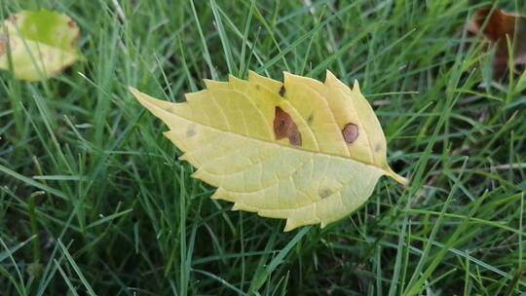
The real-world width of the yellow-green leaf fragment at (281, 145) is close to 43 mm.
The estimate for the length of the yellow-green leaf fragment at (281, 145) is 87 mm.
